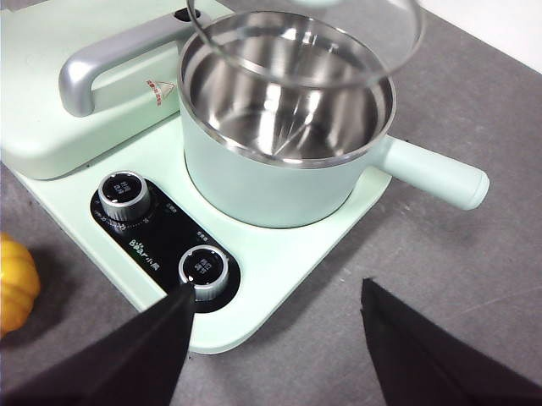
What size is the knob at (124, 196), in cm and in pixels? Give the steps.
Physical size: about 3.7 cm
Opposite edges: (117, 172), (131, 220)
Size in the image = sqrt((131 - 117)^2 + (220 - 172)^2) = 50 px
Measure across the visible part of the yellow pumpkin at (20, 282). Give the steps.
Physical size: about 5.8 cm
Opposite edges: (20, 244), (20, 326)
Size in the image = 326 - 244 = 82 px
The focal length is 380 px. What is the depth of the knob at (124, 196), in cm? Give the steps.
Distance from the camera = focal length * physical size / size in the image = 380 * 3.7 / 50 = 28.1 cm
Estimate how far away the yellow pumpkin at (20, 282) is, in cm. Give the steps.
Distance from the camera = focal length * physical size / size in the image = 380 * 5.8 / 82 = 26.9 cm
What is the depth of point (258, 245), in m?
0.29
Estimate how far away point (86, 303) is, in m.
0.30
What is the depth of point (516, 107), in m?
0.52
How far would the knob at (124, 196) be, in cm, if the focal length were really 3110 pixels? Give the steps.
Distance from the camera = focal length * physical size / size in the image = 3110 * 3.7 / 50 = 230.1 cm
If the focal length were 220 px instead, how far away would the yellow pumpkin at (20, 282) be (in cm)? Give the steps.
Distance from the camera = focal length * physical size / size in the image = 220 * 5.8 / 82 = 15.6 cm
